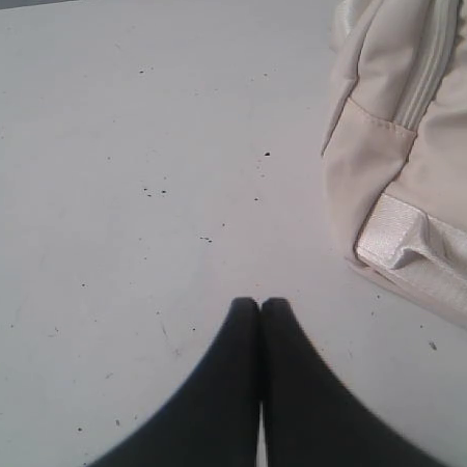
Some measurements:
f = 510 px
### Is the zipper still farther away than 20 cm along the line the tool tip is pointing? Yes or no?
no

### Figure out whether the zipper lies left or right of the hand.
right

